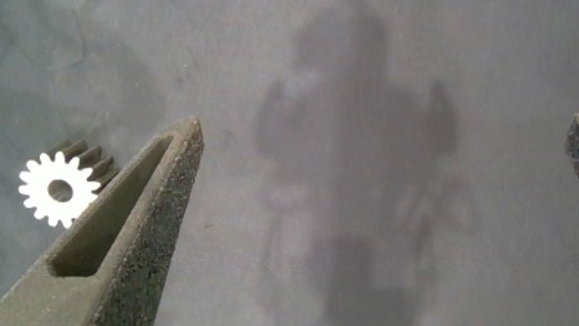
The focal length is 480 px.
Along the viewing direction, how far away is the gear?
roughly 320 mm

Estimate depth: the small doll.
not in the image

